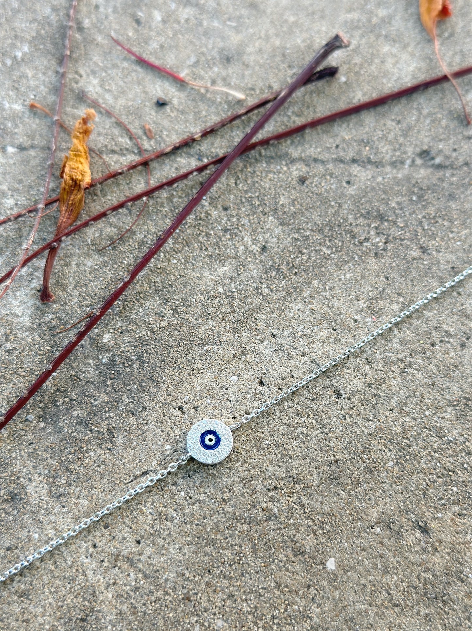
**For this image, determine the depth of the evil eye charm. Roughly is fine. Spell it out.**
Ten centimetres

**How long is the fallen leaf fragment at <72, 189>? Roughly is fine. Spell it out.**
Five centimetres

**What's the length of the vector from the evil eye charm at <209, 441> to the fallen leaf fragment at <72, 189>? Roughly is fine. Spell it out.**
Six centimetres

**Find the depth of the fallen leaf fragment at <72, 189>. Roughly is fine. Spell it out.**
Twelve centimetres

